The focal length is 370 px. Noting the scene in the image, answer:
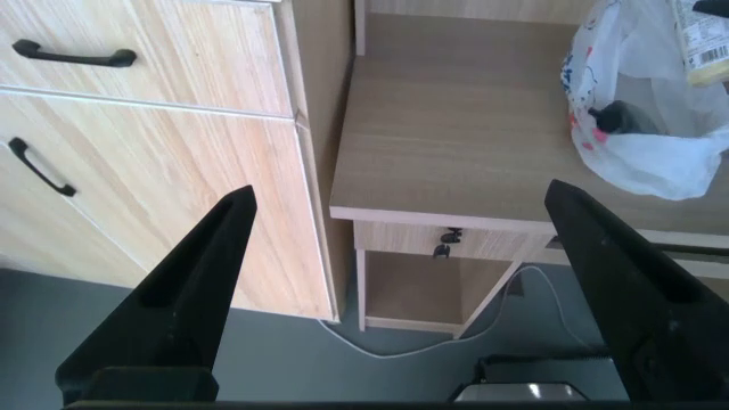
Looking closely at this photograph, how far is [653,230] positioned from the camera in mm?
464

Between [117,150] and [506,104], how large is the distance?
0.56 meters

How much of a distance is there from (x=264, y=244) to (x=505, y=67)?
51.3 cm

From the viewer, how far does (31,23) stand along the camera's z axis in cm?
35.9

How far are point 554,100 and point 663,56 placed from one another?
0.559 feet

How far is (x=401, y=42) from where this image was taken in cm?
67.2

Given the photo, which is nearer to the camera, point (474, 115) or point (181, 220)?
point (474, 115)

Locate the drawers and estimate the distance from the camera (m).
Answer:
(138, 136), 0.471 m

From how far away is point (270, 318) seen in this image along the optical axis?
3.586 ft

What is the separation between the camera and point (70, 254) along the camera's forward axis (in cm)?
89.9

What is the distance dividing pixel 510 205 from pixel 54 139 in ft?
1.98

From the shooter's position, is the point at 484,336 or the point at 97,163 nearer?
the point at 97,163

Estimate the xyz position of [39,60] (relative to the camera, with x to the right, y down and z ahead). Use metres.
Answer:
(-0.330, -0.157, 0.394)

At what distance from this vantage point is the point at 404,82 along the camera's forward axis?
0.61 meters

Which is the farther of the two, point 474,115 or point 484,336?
point 484,336

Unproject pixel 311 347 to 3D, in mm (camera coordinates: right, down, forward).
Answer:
(-132, 369, 1045)

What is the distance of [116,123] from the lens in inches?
18.02

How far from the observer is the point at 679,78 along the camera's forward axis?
56.2cm
